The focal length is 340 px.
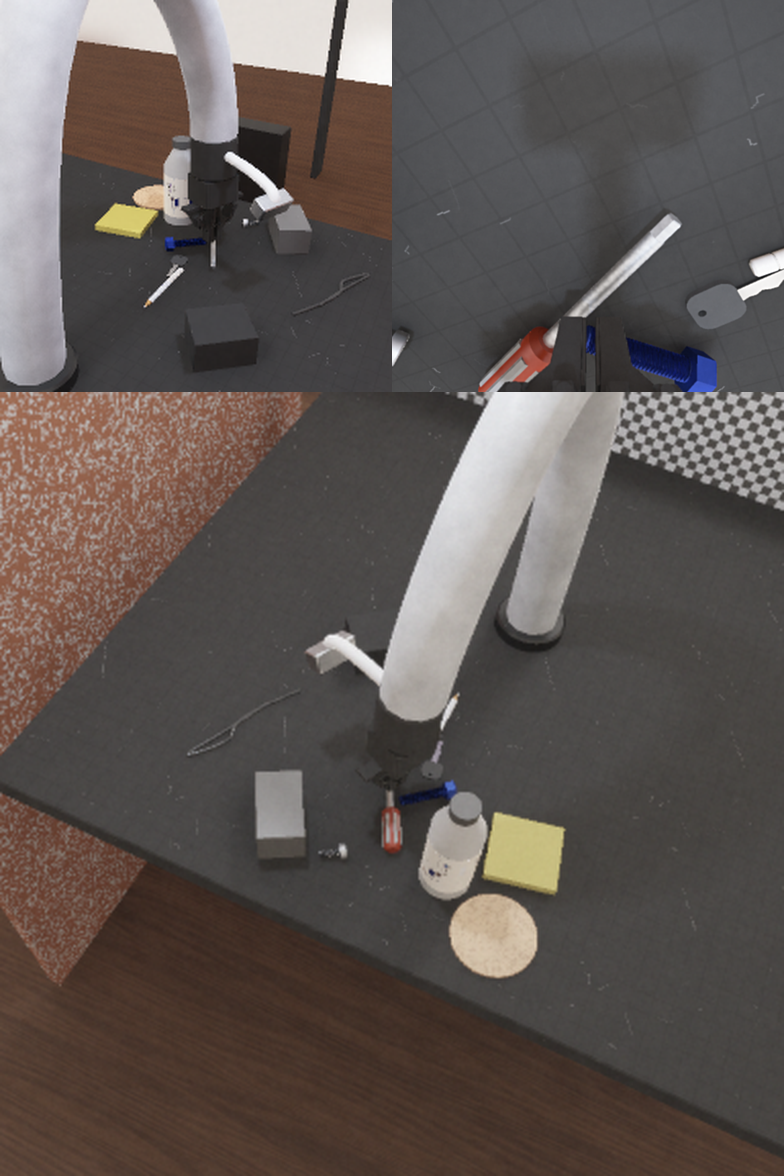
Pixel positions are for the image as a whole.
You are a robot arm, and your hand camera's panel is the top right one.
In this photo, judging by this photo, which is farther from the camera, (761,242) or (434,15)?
(761,242)

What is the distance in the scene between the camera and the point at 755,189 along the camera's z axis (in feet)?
0.432

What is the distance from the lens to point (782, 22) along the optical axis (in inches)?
4.20

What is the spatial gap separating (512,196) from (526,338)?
0.067m

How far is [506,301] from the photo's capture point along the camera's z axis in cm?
15.8

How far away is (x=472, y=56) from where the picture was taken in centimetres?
11.1

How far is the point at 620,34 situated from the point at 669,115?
0.031 meters

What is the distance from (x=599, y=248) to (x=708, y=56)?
83 mm

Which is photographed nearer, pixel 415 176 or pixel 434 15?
pixel 434 15

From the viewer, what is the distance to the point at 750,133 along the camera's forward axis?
12.2 centimetres

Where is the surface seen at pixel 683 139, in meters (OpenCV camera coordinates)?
(0.034, -0.020, 0.123)

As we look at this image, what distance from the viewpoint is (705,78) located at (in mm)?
114

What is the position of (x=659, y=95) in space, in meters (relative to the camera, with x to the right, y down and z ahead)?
(0.024, -0.034, 0.116)

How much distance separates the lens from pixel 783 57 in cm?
11.1

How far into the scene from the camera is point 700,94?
0.116 metres

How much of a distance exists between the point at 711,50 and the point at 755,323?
4.94 inches
